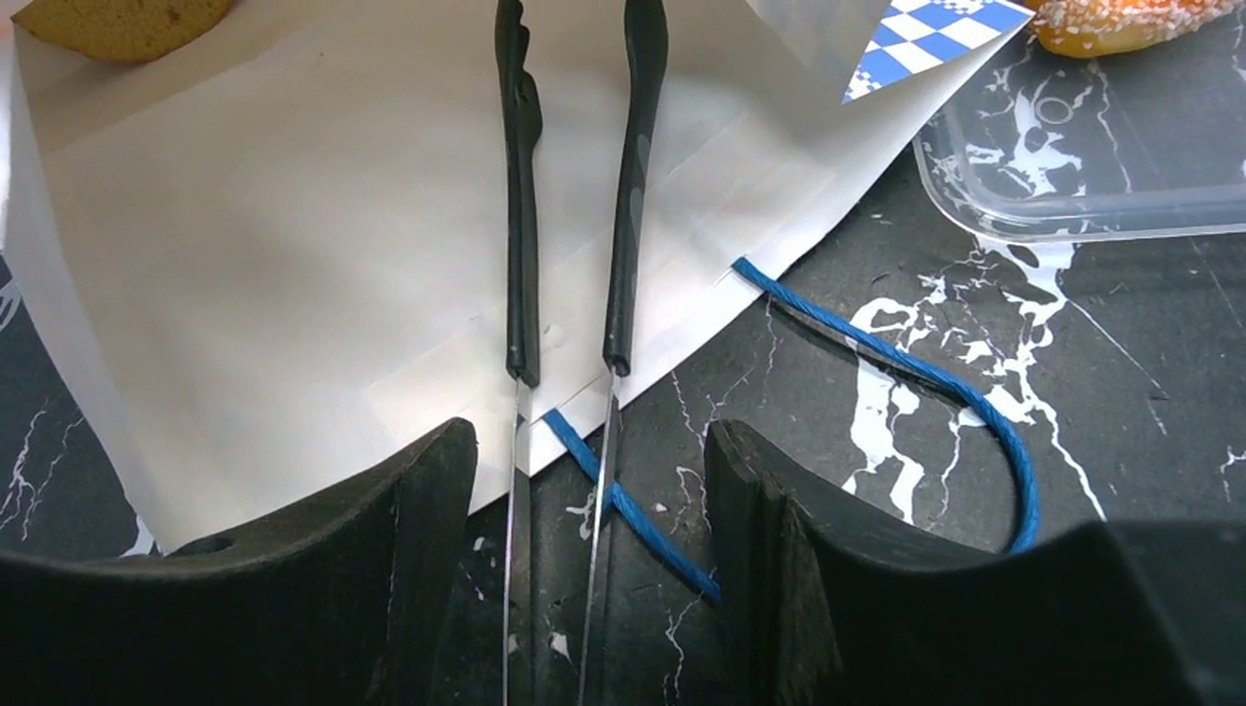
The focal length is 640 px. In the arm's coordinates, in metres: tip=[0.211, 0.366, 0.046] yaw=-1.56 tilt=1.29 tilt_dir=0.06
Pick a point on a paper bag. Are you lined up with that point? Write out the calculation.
Paper bag: pixel (257, 212)
Spot straight below the gripper: (610, 465)
Offset right in the picture: about -0.123 m
Offset up in the picture: about 0.092 m
Picture right, in the arm's axes = (cos(yaw), sin(yaw)) = (cos(-1.56), sin(-1.56)) = (0.011, -1.000)
Picture up, in the arm's axes = (-sin(yaw), cos(yaw)) = (1.000, 0.011)
Move = offset right * picture right + offset up * picture up = -0.123 * (0.011, -1.000) + 0.092 * (1.000, 0.011) = (0.091, 0.124) m
New position = tip + move = (0.211, 0.366) + (0.091, 0.124) = (0.302, 0.490) m
Distance to move = sqrt(0.091^2 + 0.124^2) = 0.154 m
Lined up (within 0.02 m)? 0.154 >= 0.02, so no
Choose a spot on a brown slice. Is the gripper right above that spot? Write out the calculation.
Brown slice: pixel (122, 30)
Spot straight below the gripper: (610, 465)
Offset right in the picture: about -0.188 m
Offset up in the picture: about 0.174 m
Picture right, in the arm's axes = (cos(yaw), sin(yaw)) = (cos(-1.56), sin(-1.56)) = (0.011, -1.000)
Picture up, in the arm's axes = (-sin(yaw), cos(yaw)) = (1.000, 0.011)
Move = offset right * picture right + offset up * picture up = -0.188 * (0.011, -1.000) + 0.174 * (1.000, 0.011) = (0.172, 0.190) m
New position = tip + move = (0.211, 0.366) + (0.172, 0.190) = (0.383, 0.556) m
Distance to move = sqrt(0.172^2 + 0.190^2) = 0.256 m
Lined up (within 0.02 m)? 0.256 >= 0.02, so no
